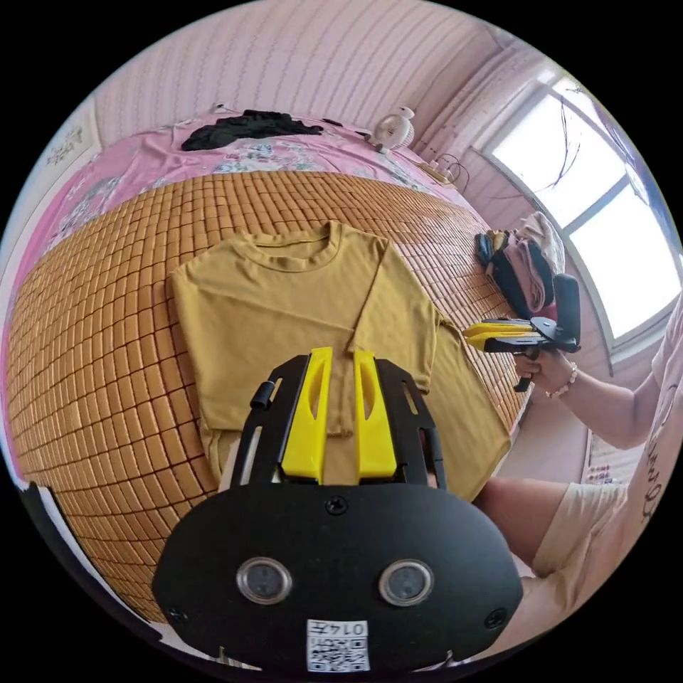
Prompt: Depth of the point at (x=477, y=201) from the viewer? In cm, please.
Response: 126.9 centimetres

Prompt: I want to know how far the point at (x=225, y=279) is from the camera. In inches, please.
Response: 9.8 inches

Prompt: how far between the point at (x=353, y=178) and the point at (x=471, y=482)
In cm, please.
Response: 84.4 centimetres

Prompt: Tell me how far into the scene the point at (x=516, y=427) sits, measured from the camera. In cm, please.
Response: 39.8 centimetres

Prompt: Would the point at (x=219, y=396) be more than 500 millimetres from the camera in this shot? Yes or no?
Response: no

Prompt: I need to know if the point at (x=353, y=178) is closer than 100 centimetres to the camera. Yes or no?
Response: yes

